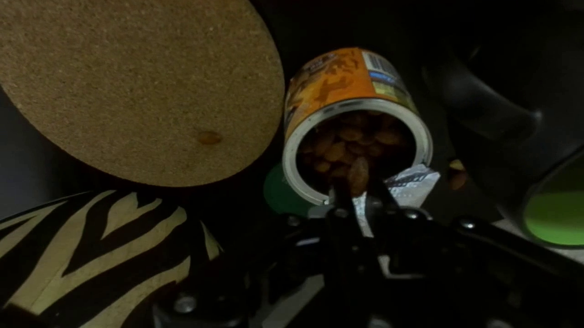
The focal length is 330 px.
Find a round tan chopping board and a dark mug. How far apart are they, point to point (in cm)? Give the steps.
Round tan chopping board: pixel (134, 74), depth ≈ 20.7 cm
Dark mug: pixel (509, 91), depth ≈ 15.7 cm
Difference in the image plane ≈ 20.1 cm
Depth difference = 20.7 - 15.7 = 5.0 cm
Distance = √(difference in the image plane² + depth difference²) = √(20.1² + 5.0²) = 20.7 cm
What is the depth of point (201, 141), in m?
0.237
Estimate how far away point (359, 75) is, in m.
0.179
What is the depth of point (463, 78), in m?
0.149
